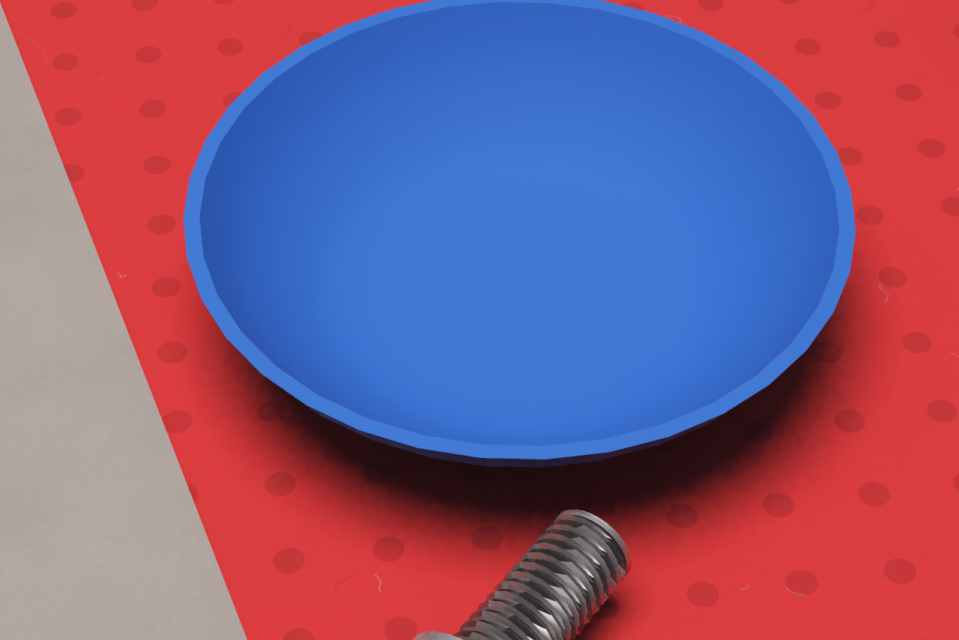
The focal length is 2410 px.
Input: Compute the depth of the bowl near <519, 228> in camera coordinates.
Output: The camera sees the bowl near <519, 228> at a depth of 47.9 cm.
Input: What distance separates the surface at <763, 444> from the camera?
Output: Seen from the camera, the surface at <763, 444> lies at a depth of 44.5 cm.
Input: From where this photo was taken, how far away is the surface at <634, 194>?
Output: From the lens, the surface at <634, 194> is about 48.4 cm away.
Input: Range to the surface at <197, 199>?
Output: The photo places the surface at <197, 199> at a depth of 44.9 cm.
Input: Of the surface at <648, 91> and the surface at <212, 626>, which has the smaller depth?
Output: Of the surface at <648, 91> and the surface at <212, 626>, the camera is closer to the surface at <212, 626>.
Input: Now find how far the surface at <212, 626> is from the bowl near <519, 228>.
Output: As the crow flies, the bowl near <519, 228> to the surface at <212, 626> is 10.9 cm.
